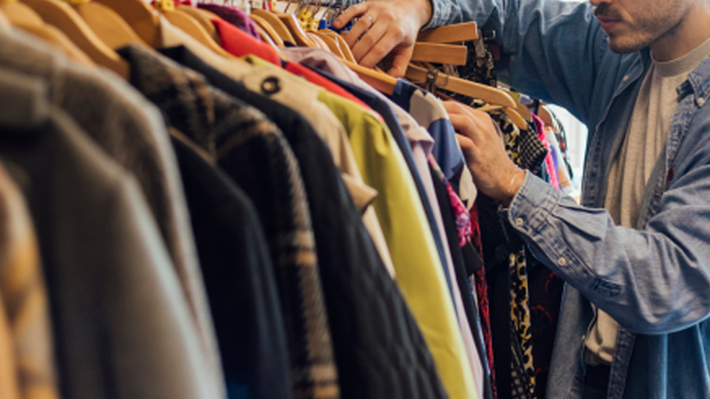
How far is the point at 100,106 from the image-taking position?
55cm

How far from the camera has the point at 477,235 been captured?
1.15m

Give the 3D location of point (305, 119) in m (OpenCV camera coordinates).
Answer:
(-0.04, -0.06, 0.71)

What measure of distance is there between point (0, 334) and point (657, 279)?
942 millimetres

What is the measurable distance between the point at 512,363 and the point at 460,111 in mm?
346

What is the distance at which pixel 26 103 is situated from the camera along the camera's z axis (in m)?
0.48

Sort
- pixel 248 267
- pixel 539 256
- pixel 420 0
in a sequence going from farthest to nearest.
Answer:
1. pixel 420 0
2. pixel 539 256
3. pixel 248 267

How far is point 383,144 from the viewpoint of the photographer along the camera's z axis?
0.83m

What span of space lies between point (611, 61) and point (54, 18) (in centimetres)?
112

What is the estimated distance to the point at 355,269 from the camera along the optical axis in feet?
2.22

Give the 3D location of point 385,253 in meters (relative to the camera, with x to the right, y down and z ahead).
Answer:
(0.03, 0.05, 0.79)

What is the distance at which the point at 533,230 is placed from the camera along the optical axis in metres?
1.17

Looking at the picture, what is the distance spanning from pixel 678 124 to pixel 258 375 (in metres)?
1.01

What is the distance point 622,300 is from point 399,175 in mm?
496

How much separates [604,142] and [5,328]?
51.7 inches

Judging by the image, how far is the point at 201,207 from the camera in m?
0.62

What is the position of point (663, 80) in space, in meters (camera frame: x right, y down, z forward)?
(0.53, -0.21, 1.53)

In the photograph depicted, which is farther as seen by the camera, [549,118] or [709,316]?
[549,118]

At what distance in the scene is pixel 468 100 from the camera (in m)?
1.37

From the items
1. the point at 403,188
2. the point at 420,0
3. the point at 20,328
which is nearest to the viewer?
the point at 20,328

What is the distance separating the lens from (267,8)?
1348 mm

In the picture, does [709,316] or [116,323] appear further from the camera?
[709,316]

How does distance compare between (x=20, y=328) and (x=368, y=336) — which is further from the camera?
(x=368, y=336)
